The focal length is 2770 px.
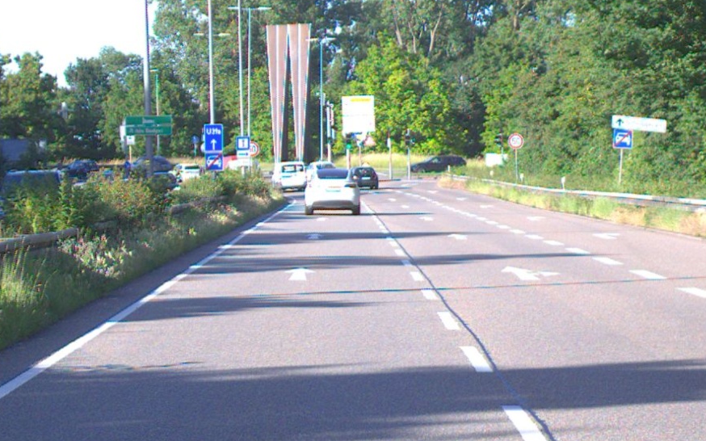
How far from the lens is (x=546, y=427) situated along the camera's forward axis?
16.0m

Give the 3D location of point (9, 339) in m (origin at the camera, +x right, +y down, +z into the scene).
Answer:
(-2.92, 1.00, 23.59)

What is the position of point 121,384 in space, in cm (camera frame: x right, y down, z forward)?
(-163, 115, 1946)

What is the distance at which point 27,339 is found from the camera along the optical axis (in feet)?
78.8

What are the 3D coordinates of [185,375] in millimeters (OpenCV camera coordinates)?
(-1225, 1131, 20252)

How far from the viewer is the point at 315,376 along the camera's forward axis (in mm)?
20127

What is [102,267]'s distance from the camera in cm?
3355

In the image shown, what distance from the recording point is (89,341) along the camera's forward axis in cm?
2465

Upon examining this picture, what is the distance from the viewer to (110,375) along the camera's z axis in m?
20.2

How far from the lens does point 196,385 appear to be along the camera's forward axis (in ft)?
63.9

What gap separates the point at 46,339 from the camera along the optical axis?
24678mm

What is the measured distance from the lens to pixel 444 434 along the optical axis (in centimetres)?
1589
